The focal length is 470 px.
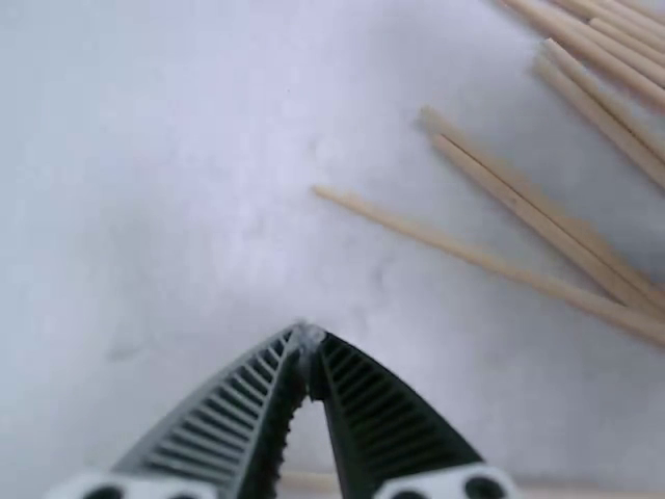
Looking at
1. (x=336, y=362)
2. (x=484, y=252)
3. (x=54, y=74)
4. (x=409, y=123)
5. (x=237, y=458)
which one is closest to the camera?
(x=237, y=458)

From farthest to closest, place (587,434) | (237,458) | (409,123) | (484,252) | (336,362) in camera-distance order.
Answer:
1. (409,123)
2. (484,252)
3. (587,434)
4. (336,362)
5. (237,458)

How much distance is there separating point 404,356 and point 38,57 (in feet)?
0.752

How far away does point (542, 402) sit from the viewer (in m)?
0.142

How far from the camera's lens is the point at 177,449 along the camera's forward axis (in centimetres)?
8.5

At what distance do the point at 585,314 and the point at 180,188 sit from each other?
154mm

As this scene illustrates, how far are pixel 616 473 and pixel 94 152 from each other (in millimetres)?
224

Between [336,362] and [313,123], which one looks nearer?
[336,362]

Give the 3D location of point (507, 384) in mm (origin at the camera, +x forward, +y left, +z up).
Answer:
(145, -54, -41)

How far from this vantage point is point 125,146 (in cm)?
20.3

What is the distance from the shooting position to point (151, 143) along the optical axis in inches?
7.93

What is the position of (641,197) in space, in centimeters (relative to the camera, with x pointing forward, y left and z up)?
(16.2, -10.6, 1.8)

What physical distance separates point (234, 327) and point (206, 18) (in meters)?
0.155

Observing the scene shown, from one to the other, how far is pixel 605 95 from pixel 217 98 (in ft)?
0.515

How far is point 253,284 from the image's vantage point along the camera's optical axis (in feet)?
0.556

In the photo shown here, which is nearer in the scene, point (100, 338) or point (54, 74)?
point (100, 338)

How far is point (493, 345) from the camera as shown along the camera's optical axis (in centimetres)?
15.0

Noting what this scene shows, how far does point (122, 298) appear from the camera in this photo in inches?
6.86

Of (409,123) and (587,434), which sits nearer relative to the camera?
(587,434)

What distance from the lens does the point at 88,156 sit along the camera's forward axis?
203 millimetres

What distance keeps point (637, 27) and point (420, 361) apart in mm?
162

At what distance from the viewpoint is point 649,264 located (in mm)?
153

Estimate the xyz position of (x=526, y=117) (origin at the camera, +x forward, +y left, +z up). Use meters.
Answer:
(0.181, -0.074, 0.051)
